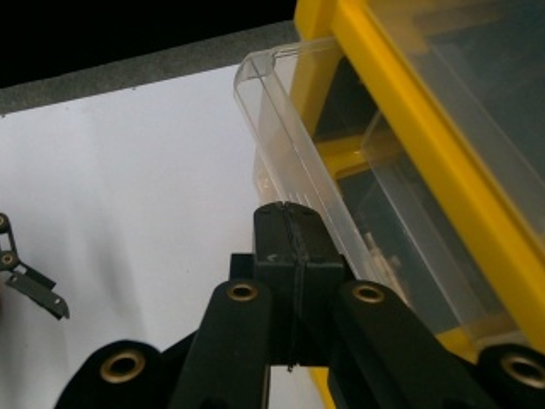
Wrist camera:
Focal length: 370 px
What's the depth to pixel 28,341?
0.257 meters

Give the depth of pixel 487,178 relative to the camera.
0.094 meters

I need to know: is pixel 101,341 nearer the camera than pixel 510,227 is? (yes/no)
No

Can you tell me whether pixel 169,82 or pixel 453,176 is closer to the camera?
Pixel 453,176

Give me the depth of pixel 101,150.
0.335 meters

